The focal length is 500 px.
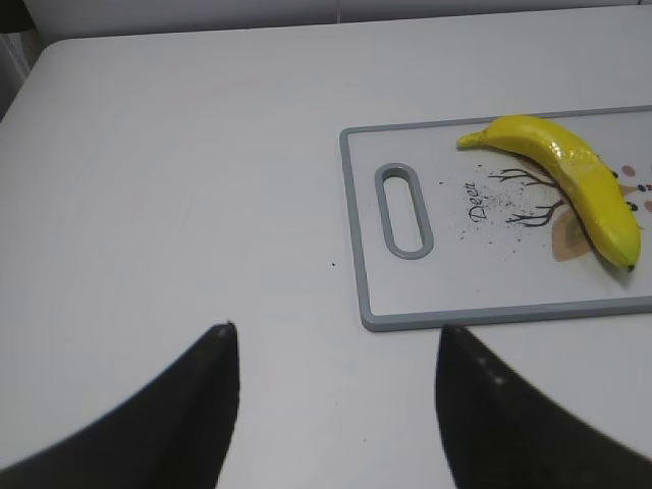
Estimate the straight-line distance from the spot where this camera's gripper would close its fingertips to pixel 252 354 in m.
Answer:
0.26

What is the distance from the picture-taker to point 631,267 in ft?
1.24

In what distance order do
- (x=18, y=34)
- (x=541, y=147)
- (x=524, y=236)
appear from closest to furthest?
(x=524, y=236) → (x=541, y=147) → (x=18, y=34)

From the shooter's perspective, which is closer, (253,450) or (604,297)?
(253,450)

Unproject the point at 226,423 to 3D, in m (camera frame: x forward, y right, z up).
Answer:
(0.108, -0.022, -0.042)

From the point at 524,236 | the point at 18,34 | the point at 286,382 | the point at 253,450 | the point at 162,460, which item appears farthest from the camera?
the point at 18,34

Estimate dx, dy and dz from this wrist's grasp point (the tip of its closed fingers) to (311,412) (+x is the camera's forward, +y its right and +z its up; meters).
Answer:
(0.216, -0.014, -0.090)

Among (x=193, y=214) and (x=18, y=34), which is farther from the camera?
(x=18, y=34)

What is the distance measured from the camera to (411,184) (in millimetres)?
457

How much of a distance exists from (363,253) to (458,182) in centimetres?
11.8

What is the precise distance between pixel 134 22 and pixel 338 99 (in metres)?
0.32

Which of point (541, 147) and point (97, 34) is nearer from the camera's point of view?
point (541, 147)

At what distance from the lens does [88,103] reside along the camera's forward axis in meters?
0.56

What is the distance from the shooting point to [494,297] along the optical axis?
379 millimetres

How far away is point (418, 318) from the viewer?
37.0cm

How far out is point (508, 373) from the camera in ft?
0.31

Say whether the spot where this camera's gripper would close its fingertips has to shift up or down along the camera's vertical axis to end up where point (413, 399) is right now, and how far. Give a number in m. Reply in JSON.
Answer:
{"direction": "down", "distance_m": 0.083}

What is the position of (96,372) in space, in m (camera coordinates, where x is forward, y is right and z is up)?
(0.359, -0.166, -0.102)

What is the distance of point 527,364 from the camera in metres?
0.35

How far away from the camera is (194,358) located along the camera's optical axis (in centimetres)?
9.8

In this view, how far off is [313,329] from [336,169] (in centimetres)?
17.1

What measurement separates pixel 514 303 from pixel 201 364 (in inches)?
12.81

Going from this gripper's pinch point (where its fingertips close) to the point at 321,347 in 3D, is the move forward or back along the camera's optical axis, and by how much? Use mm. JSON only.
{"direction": "forward", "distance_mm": 245}

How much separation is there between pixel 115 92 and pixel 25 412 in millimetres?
365

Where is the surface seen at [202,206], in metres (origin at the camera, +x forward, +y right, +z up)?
(0.457, -0.116, 0.021)

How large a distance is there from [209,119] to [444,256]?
0.29 m

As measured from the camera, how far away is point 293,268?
410 millimetres
